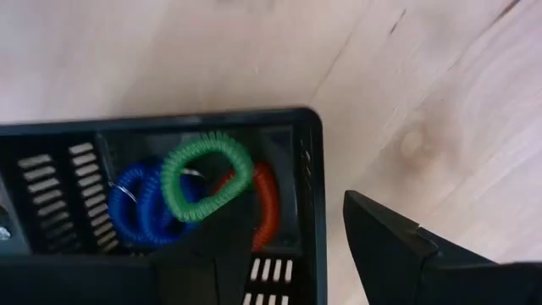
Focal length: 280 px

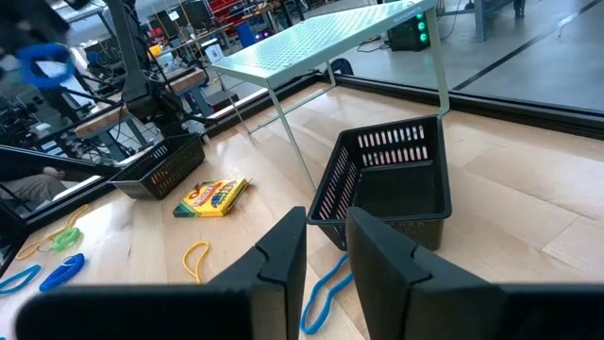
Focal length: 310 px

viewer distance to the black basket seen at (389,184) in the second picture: 0.341 m
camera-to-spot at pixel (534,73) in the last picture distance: 2.101 m
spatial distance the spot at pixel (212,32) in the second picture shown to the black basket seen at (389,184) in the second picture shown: 3.831 m
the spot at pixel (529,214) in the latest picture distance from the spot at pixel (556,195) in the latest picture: 0.031 m
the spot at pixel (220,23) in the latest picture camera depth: 3.797 m
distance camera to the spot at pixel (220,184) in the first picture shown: 0.168 m
